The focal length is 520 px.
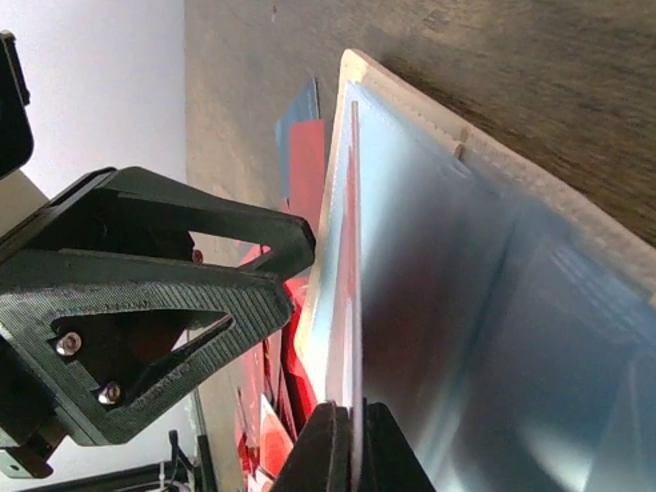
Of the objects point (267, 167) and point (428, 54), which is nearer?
point (428, 54)

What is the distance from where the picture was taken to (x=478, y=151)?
90mm

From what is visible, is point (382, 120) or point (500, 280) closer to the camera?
point (500, 280)

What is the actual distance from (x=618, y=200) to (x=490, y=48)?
0.125ft

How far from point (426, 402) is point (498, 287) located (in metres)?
0.04

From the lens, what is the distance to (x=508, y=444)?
0.286 feet

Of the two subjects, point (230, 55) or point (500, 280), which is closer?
point (500, 280)

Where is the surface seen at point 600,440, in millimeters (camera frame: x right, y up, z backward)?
(37, -26, -69)

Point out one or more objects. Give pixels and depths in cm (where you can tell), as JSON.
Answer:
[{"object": "card", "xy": [354, 259]}, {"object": "holder", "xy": [519, 326], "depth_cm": 8.3}]

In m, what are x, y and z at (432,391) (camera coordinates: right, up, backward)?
(0.022, -0.031, -0.109)

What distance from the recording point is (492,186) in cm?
8.7

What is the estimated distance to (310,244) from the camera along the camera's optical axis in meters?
0.17

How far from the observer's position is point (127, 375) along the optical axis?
167 millimetres

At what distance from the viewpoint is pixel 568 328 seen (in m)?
0.07

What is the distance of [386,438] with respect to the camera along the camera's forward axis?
7.6 cm

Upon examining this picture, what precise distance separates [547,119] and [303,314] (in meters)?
0.12

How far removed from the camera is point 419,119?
0.11 m

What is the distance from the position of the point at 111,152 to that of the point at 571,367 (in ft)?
2.16
